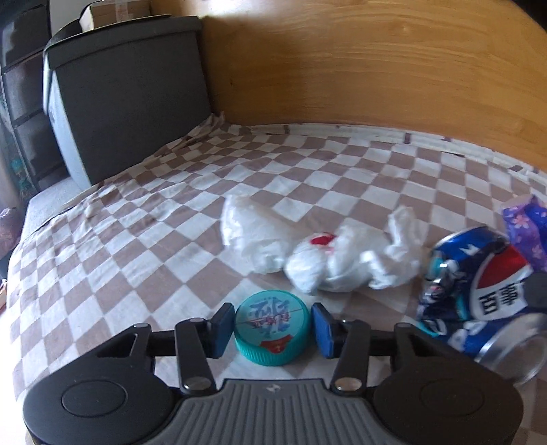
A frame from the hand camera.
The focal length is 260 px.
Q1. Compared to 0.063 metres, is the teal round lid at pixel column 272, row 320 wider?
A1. no

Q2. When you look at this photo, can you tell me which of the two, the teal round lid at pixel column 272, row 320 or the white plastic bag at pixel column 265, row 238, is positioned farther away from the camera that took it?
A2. the white plastic bag

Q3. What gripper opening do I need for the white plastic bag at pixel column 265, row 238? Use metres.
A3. approximately 0.038 metres

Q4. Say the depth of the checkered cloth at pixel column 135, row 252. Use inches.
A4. approximately 9.9 inches

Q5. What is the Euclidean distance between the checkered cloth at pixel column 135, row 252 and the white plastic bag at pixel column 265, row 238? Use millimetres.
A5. approximately 167 millimetres

